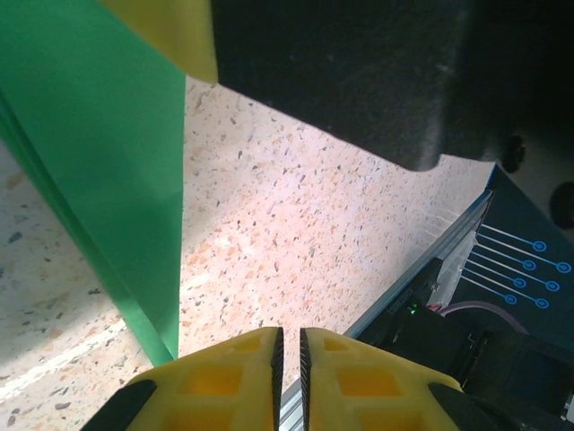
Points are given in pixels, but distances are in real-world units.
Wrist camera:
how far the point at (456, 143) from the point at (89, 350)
10.4cm.
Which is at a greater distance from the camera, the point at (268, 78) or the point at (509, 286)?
The point at (509, 286).
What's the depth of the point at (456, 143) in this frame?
5.1cm.
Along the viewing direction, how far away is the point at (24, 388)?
8.6cm.
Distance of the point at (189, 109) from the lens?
9.0cm.
